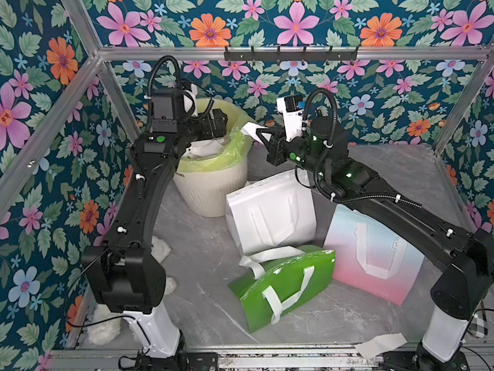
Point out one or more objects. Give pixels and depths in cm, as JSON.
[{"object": "green white tote bag", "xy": [277, 282], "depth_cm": 68.3}, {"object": "black hook rack", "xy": [228, 56], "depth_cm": 93.5}]
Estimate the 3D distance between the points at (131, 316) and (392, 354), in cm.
62.3
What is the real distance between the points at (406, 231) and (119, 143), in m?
1.025
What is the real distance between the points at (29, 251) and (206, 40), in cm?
71.8
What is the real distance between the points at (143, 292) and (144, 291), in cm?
0.3
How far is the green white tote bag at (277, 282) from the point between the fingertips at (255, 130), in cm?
34.5
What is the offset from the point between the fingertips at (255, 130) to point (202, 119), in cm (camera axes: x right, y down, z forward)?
-12.2, -2.4, 0.2
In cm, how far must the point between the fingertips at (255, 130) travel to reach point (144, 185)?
29.1
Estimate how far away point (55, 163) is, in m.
0.804
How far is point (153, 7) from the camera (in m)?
0.853
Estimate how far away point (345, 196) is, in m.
0.576
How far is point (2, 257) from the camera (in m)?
0.659
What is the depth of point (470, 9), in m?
0.867
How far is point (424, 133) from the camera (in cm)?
121.8
